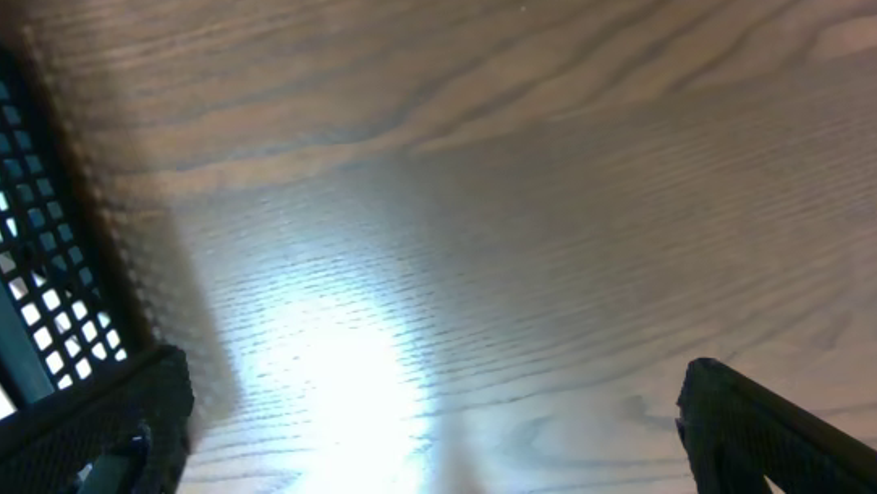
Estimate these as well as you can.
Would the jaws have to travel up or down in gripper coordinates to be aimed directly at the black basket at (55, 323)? Down.
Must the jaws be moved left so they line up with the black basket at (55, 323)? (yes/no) Yes.
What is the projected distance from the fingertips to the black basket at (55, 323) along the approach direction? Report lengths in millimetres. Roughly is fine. 129 mm.
